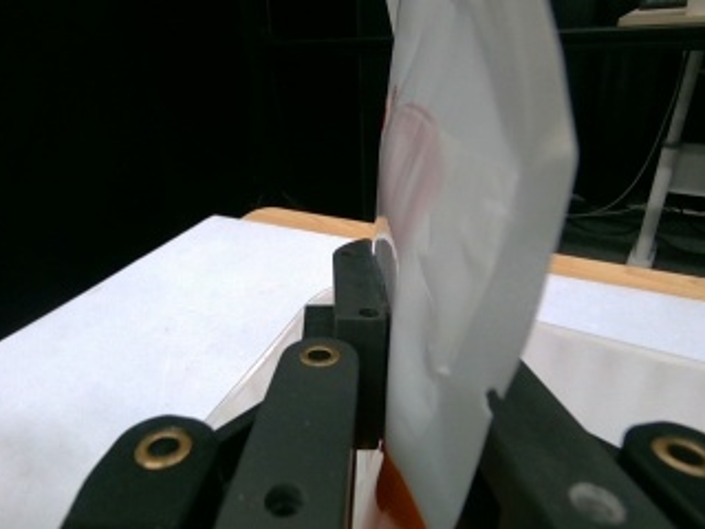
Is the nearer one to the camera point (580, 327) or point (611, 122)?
point (580, 327)

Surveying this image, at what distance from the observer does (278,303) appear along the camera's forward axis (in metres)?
0.37

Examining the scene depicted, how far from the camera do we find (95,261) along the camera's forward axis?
1.00m

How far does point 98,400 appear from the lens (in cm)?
29.4

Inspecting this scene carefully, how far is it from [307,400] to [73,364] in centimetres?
32.6

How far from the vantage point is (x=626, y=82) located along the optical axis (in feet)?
5.07

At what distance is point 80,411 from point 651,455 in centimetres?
31.5

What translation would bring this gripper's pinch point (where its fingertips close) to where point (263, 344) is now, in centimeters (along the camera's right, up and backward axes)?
(-6.6, -4.7, -21.5)

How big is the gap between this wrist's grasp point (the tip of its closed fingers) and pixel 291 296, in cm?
26.8

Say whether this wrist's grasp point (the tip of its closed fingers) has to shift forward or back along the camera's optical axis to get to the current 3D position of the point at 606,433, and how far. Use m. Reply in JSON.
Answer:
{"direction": "forward", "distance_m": 0.069}

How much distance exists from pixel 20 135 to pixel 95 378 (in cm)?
73.6

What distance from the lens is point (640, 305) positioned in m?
0.33

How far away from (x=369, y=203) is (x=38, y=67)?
33.26 inches

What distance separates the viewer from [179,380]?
30.4 centimetres

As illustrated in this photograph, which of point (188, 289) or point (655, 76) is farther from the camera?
point (655, 76)

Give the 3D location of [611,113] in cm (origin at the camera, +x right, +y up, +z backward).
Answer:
(84.4, 49.3, -159.3)

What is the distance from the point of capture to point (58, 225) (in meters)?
0.92

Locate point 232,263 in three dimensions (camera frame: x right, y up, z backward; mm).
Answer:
(-109, 1, -429)

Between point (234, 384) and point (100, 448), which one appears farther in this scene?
point (234, 384)

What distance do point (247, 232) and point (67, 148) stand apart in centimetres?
66.0

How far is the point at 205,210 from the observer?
4.234 ft

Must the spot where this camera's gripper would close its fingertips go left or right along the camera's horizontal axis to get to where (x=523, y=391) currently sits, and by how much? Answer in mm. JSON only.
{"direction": "right", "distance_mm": 20}

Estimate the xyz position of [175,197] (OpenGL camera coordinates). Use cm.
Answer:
(-44.9, 17.0, -118.9)

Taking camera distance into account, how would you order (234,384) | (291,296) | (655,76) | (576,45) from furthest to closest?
(655,76) → (576,45) → (291,296) → (234,384)

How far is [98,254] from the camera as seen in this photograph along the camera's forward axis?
1.00 metres

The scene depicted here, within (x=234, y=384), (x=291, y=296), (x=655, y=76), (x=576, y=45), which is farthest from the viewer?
(x=655, y=76)

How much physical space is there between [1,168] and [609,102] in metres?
1.68
